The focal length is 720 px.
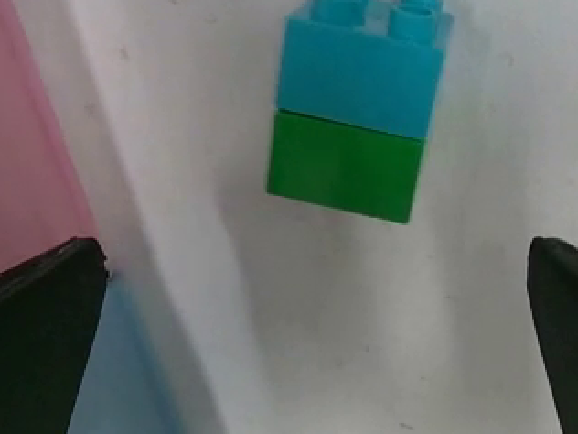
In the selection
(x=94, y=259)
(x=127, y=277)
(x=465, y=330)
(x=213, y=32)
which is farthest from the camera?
(x=127, y=277)

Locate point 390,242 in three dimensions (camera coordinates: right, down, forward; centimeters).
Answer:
(2.8, 0.7, 19.2)

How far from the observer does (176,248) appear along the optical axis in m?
0.213

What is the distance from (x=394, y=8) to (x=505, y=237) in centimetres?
7.1

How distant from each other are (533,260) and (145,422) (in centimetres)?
12.9

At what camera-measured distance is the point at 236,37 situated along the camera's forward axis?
17.7 centimetres

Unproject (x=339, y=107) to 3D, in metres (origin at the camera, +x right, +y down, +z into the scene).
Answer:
(0.011, -0.023, 0.147)

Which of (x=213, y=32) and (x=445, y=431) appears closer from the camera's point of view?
(x=213, y=32)

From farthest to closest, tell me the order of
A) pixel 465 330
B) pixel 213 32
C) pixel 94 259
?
pixel 465 330
pixel 213 32
pixel 94 259

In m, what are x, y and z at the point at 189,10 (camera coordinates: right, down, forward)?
(-0.025, -0.052, 0.178)

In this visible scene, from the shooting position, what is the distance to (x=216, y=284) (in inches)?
8.46

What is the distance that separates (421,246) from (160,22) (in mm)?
89

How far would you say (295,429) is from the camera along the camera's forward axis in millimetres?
233

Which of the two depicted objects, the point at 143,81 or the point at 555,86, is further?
the point at 143,81

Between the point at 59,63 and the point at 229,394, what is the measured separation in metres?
0.114

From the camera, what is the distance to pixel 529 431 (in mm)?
208

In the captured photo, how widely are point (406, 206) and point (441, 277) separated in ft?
0.155

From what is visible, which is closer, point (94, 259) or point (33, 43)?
point (94, 259)

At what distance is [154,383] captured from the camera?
0.749 feet

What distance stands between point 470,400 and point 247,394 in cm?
7.0

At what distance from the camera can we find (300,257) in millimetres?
202

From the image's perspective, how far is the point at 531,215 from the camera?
0.582 feet

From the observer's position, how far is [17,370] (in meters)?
0.118
